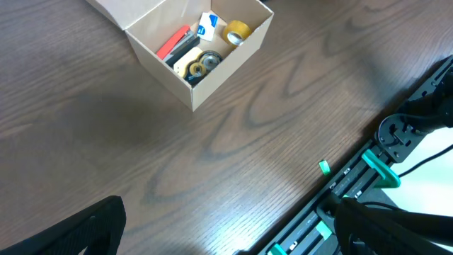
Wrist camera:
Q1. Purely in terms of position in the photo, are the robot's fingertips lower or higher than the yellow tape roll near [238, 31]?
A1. lower

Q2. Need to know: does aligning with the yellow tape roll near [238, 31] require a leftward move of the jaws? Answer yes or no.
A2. no

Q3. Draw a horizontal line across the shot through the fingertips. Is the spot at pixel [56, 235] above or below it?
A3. below

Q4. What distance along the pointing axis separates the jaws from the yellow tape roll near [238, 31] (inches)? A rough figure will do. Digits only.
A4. 15

